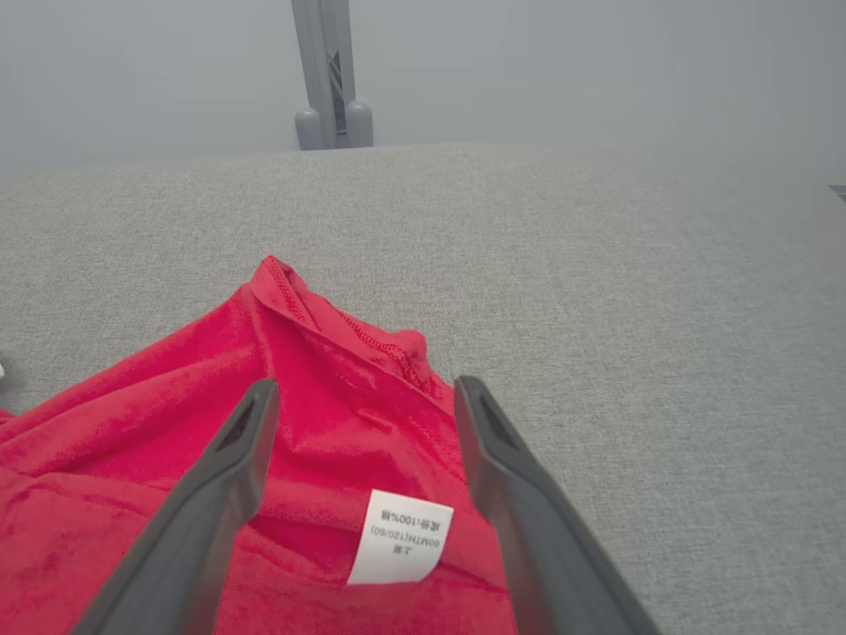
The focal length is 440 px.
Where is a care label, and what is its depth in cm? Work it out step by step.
Pixel: (401, 535)
Edge pixels: (362, 536), (440, 556)
Apparent span = √((440 - 362)² + (556 - 536)²) = 81 px
Real span ≈ 2.6 cm
Depth = focal length × real span / apparent span = 440 × 2.6 / 81 = 14.1 cm
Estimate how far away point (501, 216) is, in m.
0.280
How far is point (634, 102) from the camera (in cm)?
63.2
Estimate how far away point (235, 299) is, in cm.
22.7
